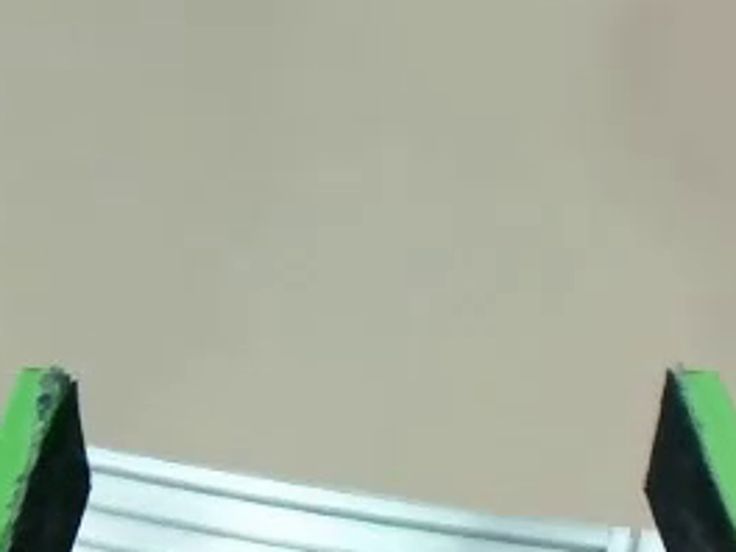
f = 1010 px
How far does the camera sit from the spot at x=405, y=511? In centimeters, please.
The spot at x=405, y=511 sits about 59.0 cm away.
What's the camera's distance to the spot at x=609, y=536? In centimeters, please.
Estimated at 57.8 cm.
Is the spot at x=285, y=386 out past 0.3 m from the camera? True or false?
true
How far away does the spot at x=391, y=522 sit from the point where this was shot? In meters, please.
About 0.593 m.
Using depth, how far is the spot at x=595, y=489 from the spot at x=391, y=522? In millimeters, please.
Just about 213 mm.
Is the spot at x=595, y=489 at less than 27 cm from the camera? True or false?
false
